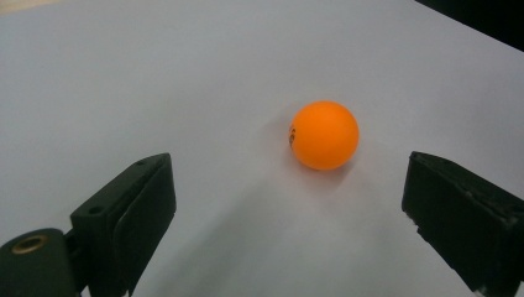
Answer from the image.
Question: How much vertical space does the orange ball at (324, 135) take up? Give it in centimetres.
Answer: 4 cm

